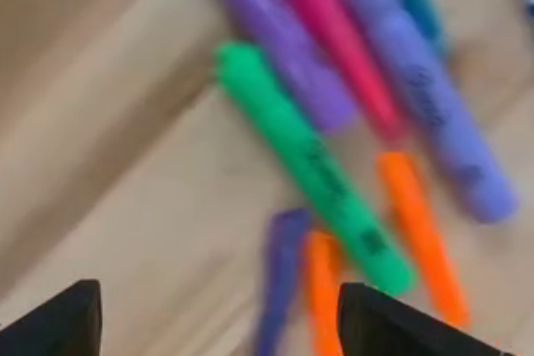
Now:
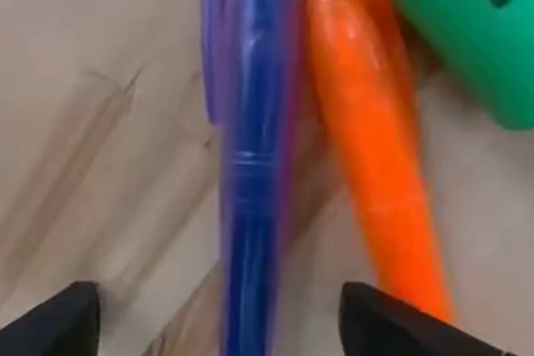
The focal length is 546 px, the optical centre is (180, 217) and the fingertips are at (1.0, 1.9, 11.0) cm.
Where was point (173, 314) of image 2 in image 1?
out of view
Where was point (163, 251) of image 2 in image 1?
[224, 331]
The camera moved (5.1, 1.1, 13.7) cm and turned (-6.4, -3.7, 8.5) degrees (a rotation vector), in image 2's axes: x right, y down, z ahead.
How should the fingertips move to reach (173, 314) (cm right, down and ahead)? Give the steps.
In image 1: out of view, so can't triangulate
Depth: about 11.0 cm
Right of the camera = (x - centre x) * depth / focal length = (173 - 180) * 11.0 / 546 = -0.1 cm
Down from the camera = (y - centre y) * depth / focal length = (314 - 217) * 11.0 / 546 = 2.0 cm
Offset = (right, down, depth) - fingertips = (-0.1, 2.0, 11.0) - (1.0, 1.9, 11.0) = (-1.1, 0.1, 0.0) cm
Would the fingertips close on that exact spot? yes
